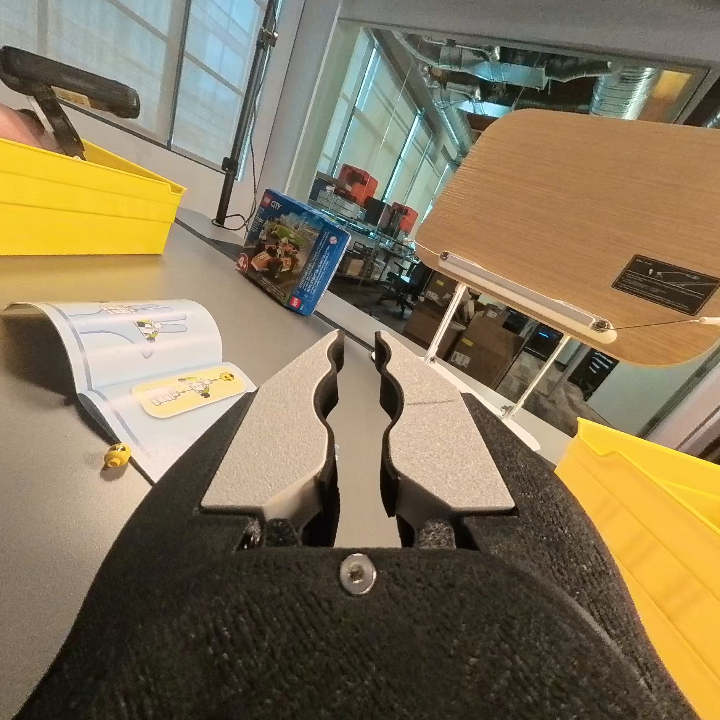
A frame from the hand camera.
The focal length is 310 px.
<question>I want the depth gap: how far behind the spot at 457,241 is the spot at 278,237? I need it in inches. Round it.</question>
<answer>roughly 3 inches</answer>
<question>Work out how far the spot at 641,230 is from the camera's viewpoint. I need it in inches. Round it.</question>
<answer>roughly 12 inches</answer>
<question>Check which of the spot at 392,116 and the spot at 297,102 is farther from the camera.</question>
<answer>the spot at 392,116</answer>
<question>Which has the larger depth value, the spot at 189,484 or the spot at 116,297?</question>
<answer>the spot at 116,297</answer>
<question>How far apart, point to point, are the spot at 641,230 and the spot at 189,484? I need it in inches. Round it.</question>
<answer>roughly 17 inches</answer>
